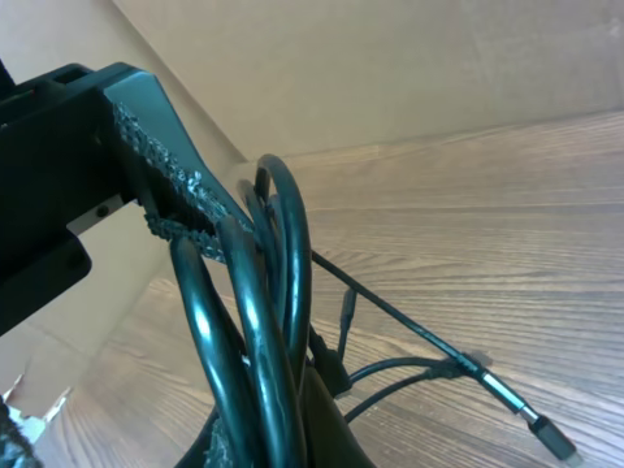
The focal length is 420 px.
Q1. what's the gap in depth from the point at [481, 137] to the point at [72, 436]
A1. 10.6 cm

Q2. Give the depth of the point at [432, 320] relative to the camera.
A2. 51.5 cm

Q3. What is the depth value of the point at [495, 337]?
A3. 45.9 cm

